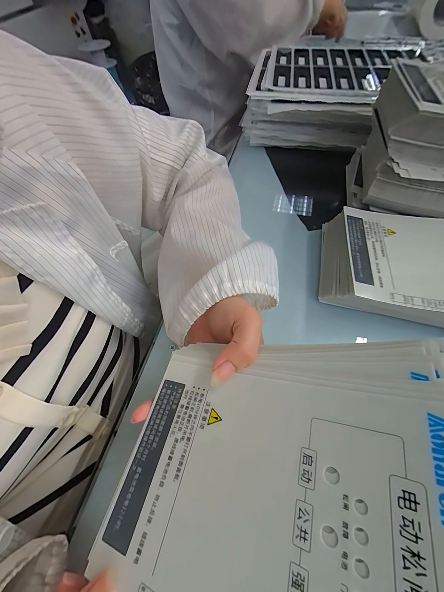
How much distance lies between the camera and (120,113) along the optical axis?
0.211 metres

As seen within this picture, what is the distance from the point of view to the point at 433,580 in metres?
0.087

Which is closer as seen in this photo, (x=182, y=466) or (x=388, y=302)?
(x=182, y=466)

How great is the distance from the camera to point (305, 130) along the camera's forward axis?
414 millimetres

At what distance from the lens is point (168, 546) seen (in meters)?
0.133

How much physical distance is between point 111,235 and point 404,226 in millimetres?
336

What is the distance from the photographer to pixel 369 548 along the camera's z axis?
0.100 meters

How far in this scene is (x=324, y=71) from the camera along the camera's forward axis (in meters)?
0.396

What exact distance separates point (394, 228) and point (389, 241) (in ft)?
0.075

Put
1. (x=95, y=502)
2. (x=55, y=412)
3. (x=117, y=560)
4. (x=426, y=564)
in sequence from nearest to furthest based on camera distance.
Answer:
(x=426, y=564) < (x=117, y=560) < (x=55, y=412) < (x=95, y=502)

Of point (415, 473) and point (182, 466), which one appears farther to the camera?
point (182, 466)

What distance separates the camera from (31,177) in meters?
0.171

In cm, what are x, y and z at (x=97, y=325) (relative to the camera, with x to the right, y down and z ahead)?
(-13.1, 3.1, 24.7)

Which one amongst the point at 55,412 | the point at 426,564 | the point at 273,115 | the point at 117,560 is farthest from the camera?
the point at 273,115

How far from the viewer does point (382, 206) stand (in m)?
0.302

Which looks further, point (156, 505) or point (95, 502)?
point (95, 502)

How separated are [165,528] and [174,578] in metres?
0.021

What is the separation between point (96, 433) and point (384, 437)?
28.5 centimetres

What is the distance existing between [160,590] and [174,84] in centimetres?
99.9

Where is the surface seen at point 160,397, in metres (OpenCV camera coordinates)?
(-0.048, 0.080, 0.186)

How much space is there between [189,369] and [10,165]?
191 millimetres

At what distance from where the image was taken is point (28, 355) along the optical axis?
196mm

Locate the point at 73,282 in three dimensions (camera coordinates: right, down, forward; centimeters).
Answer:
(-12.8, -1.2, 20.5)
